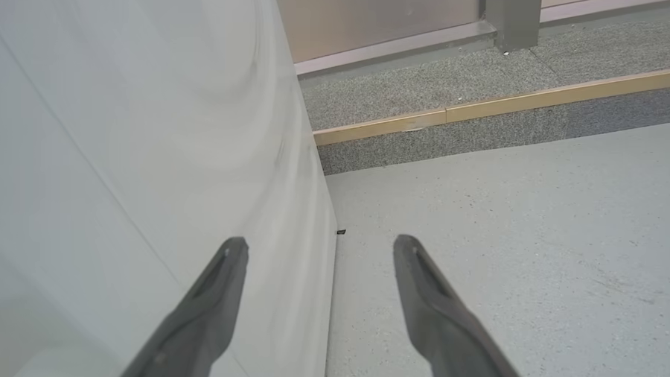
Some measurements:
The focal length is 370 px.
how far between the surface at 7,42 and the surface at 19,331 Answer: 11 cm
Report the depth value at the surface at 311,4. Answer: 97 cm
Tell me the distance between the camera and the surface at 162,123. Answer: 21 cm
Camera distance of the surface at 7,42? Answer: 12 cm
